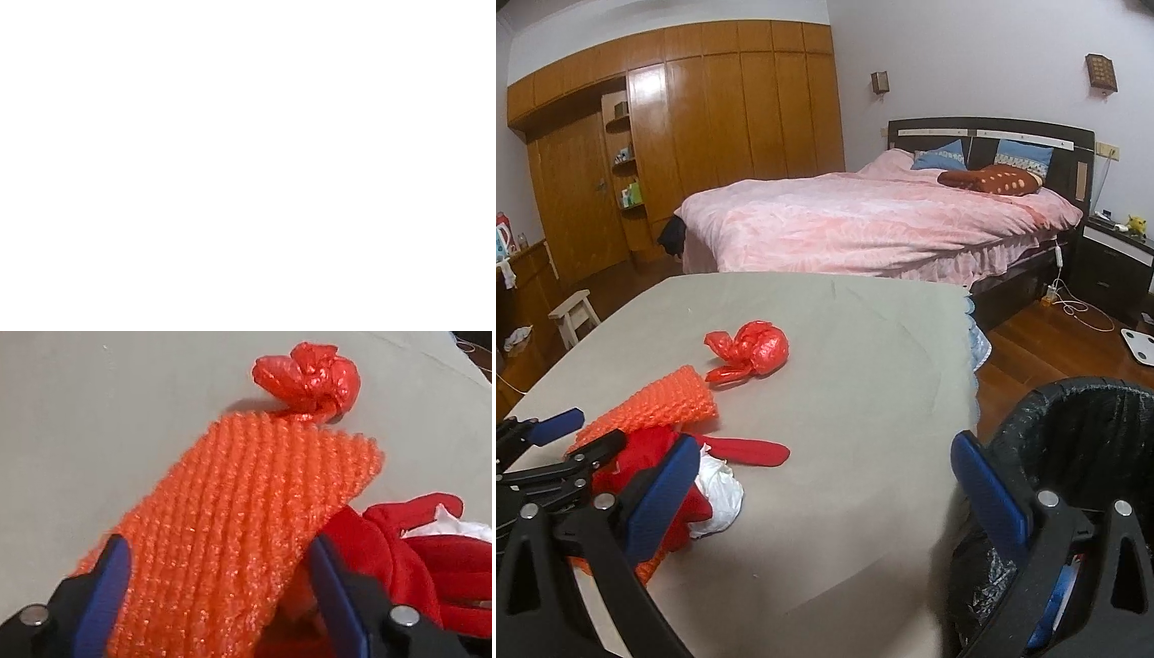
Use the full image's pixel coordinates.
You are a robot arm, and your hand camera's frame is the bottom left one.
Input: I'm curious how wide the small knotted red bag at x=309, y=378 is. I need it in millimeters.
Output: 55 millimeters
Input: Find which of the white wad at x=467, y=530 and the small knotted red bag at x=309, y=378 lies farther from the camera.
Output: the small knotted red bag
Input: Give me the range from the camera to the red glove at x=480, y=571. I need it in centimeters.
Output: 10.9 centimeters
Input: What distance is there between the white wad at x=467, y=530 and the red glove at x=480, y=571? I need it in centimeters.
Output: 2.2 centimeters
